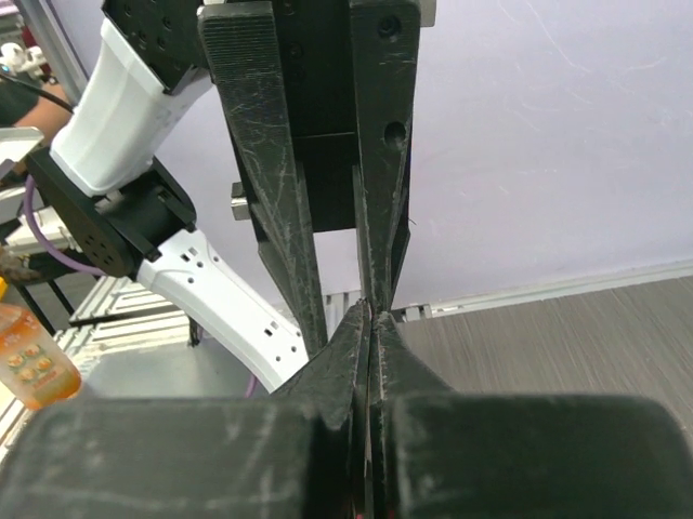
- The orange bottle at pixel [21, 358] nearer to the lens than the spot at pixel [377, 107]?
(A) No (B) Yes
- A
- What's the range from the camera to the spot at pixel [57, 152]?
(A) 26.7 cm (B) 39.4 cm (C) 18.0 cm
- B
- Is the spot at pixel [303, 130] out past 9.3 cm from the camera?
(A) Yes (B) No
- A
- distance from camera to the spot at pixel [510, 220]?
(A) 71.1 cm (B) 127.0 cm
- A
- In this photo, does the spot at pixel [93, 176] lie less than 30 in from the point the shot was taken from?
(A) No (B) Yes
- B
